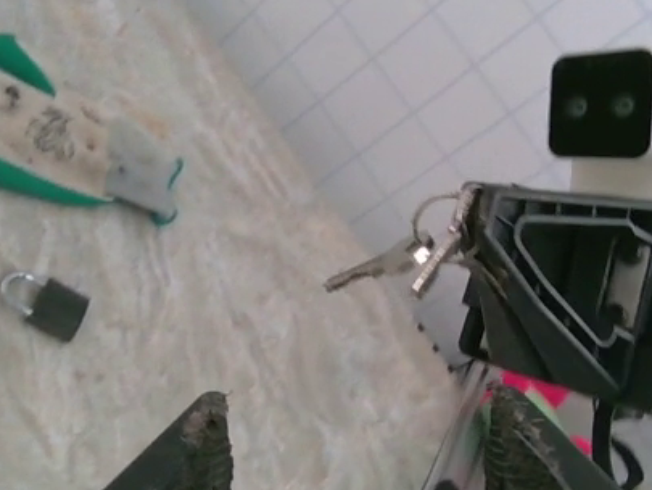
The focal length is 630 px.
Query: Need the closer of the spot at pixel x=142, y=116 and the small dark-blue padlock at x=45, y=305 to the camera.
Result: The small dark-blue padlock at x=45, y=305
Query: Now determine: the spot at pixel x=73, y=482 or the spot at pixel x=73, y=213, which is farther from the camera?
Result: The spot at pixel x=73, y=213
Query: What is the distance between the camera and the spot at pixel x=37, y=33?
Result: 504 mm
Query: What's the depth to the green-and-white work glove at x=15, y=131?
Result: 415 mm
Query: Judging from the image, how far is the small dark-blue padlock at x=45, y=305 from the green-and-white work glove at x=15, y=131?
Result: 121 mm
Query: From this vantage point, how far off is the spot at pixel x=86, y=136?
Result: 457 mm
